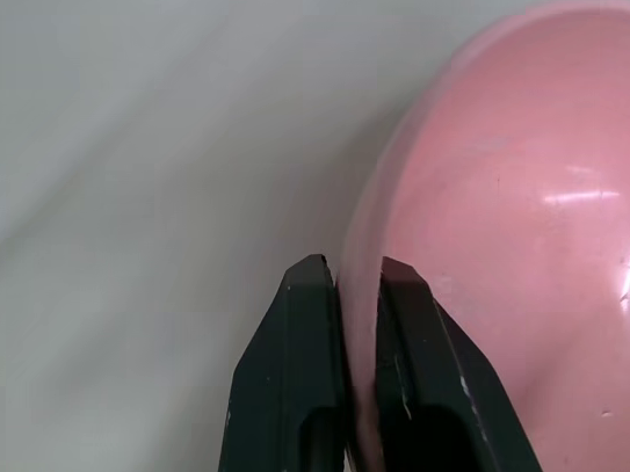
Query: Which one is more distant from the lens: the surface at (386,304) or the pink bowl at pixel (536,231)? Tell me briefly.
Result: Probably the pink bowl at pixel (536,231).
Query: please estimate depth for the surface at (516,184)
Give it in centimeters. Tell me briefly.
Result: About 12.7 centimeters from the camera.
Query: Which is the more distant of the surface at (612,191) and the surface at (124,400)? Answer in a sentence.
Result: The surface at (612,191) is more distant.
